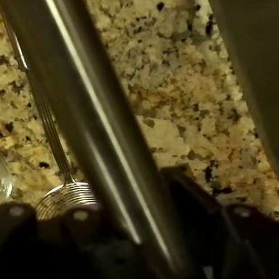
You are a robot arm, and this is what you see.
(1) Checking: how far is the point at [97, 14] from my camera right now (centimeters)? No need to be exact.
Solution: 39 cm
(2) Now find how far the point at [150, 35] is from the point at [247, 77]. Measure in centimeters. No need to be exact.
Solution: 9 cm
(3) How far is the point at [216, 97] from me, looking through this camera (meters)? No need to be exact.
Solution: 0.41 m
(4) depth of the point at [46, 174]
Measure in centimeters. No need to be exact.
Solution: 45 cm
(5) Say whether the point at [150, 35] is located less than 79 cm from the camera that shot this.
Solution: yes
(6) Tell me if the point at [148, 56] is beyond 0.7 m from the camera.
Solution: no
